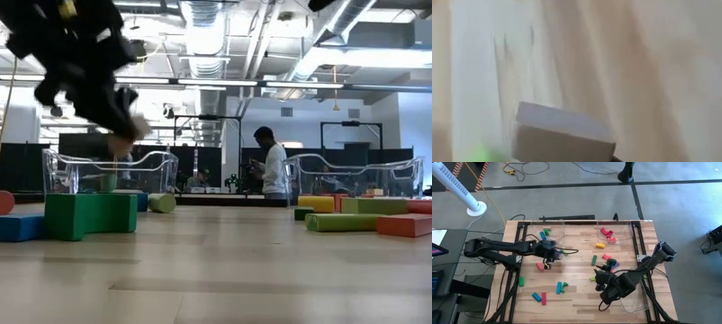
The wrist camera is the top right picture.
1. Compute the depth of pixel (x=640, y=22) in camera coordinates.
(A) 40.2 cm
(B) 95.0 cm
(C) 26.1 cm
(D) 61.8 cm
(C) 26.1 cm
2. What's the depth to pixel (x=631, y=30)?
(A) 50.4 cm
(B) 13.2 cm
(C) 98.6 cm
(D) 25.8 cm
(D) 25.8 cm
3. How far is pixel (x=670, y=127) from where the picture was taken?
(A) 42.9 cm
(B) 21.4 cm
(B) 21.4 cm
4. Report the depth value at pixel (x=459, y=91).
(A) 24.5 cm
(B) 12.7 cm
(A) 24.5 cm
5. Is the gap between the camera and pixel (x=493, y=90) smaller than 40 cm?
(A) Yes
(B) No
(A) Yes
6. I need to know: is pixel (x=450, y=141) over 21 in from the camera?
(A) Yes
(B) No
(B) No
